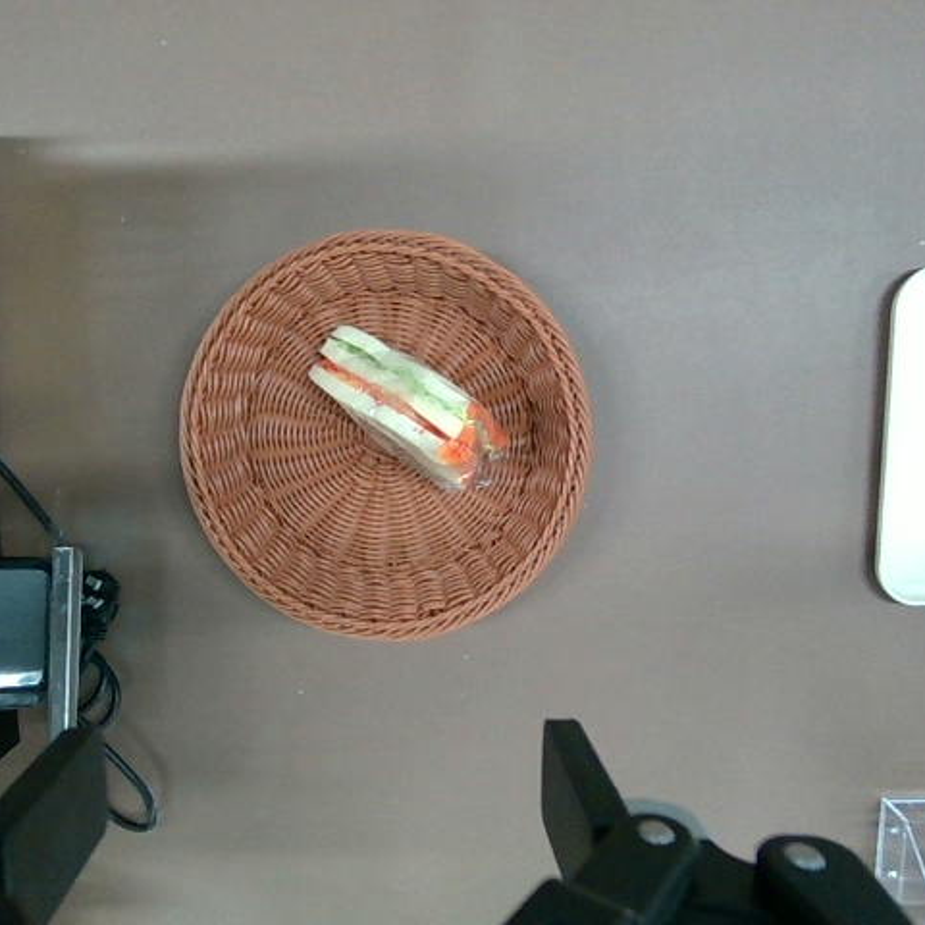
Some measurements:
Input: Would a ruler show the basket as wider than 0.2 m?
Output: Yep
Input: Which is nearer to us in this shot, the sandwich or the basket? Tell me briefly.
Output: The sandwich sits closer.
